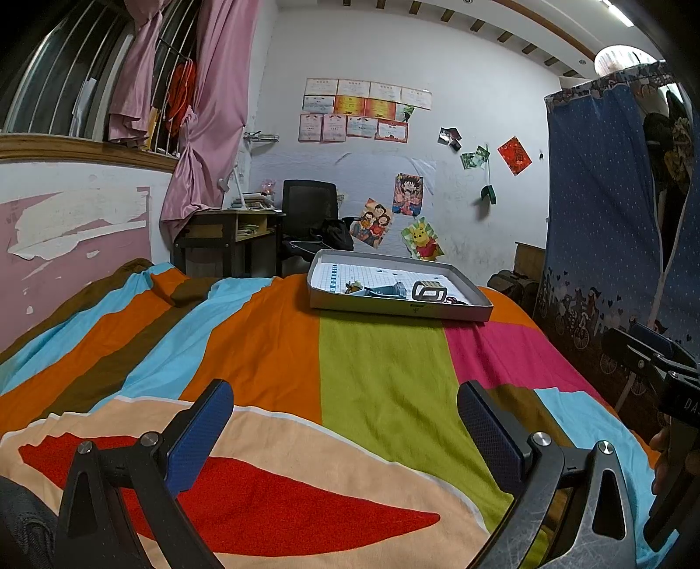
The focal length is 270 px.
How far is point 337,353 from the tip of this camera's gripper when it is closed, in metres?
0.278

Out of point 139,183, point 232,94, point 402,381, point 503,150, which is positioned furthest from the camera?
point 503,150

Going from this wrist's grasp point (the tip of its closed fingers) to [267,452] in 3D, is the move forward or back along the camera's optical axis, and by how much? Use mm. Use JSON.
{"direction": "forward", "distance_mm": 111}

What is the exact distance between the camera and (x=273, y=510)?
7.04 inches

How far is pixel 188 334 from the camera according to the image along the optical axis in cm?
45.0

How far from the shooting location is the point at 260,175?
2.106 metres

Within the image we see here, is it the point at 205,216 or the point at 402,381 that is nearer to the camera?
the point at 402,381

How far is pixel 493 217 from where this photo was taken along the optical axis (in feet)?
7.252

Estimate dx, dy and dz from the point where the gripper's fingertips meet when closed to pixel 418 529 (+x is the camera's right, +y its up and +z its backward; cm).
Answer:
(6.5, -16.5, -4.1)

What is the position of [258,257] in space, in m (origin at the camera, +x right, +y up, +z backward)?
(-0.793, 0.434, -2.328)

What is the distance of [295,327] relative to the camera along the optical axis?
0.425 meters

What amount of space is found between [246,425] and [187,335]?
0.280 m

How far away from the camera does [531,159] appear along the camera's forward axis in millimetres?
1993

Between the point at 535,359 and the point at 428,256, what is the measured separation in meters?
2.044

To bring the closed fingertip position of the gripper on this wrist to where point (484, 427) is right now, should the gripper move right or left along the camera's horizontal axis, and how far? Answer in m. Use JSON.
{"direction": "right", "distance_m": 0.050}

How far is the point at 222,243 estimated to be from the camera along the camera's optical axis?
1.139 metres

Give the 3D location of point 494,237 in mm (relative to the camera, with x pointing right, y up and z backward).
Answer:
(1429, 654, -2269)

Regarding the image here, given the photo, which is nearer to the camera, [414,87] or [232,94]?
[232,94]

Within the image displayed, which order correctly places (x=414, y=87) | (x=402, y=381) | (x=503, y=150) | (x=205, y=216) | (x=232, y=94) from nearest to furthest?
(x=402, y=381)
(x=205, y=216)
(x=232, y=94)
(x=414, y=87)
(x=503, y=150)

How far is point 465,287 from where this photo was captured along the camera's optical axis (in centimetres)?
57.9

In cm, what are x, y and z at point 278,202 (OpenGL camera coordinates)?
(-57.2, 86.1, -210.9)

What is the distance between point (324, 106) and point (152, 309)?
2.198 metres

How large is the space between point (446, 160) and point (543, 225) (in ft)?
4.183

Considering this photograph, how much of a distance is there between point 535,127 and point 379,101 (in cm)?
173.6

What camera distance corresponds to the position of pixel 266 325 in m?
0.425

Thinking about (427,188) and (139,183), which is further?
(427,188)

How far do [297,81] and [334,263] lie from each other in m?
2.297
